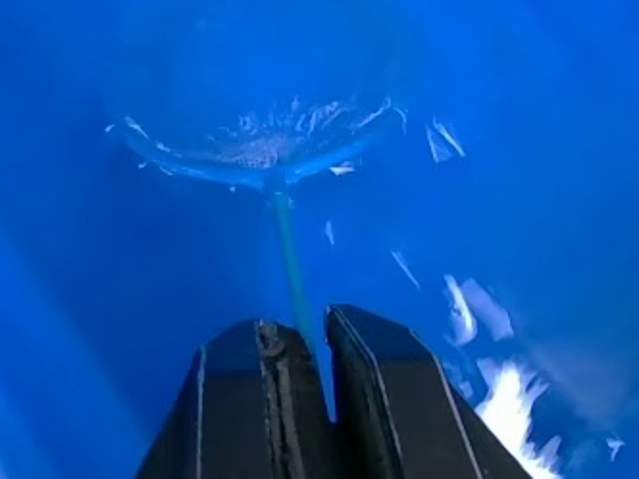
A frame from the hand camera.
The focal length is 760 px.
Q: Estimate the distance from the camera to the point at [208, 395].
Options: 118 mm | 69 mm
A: 69 mm
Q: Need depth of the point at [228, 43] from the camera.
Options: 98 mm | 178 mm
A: 178 mm
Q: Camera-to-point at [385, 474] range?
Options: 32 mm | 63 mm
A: 63 mm
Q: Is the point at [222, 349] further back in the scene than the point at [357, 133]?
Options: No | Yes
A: No
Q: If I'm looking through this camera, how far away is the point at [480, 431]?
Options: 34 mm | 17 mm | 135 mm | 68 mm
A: 68 mm
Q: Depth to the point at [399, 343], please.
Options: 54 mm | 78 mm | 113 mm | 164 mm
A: 78 mm
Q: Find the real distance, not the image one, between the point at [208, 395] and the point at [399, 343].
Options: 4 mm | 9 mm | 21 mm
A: 21 mm
